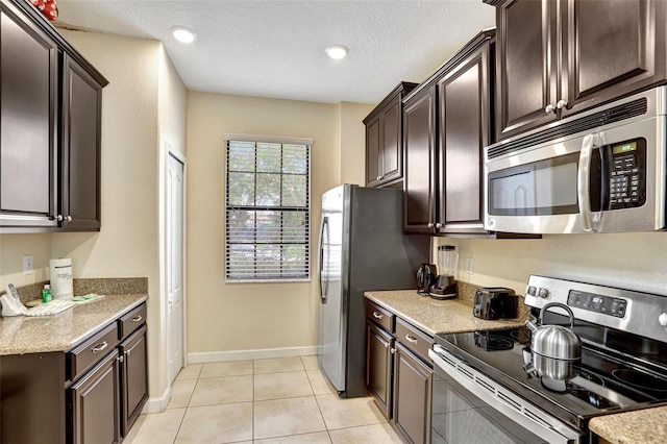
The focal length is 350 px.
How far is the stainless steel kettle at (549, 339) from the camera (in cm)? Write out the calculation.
Edge pixels: (553, 302), (553, 380)
Real size ≈ 31.3 cm
Apparent size = 380 - 302 = 78 px
Depth = focal length · real size / apparent size = 350 · 31.3 / 78 = 140.4 cm
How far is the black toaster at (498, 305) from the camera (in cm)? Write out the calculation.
Edge pixels: (473, 303), (518, 303)
Real size ≈ 26.1 cm
Apparent size = 518 - 473 = 45 px
Depth = focal length · real size / apparent size = 350 · 26.1 / 45 = 203.0 cm
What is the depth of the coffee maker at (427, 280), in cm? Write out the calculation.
Edge pixels: (426, 262), (426, 294)
Real size ≈ 25.3 cm
Apparent size = 294 - 262 = 32 px
Depth = focal length · real size / apparent size = 350 · 25.3 / 32 = 276.7 cm
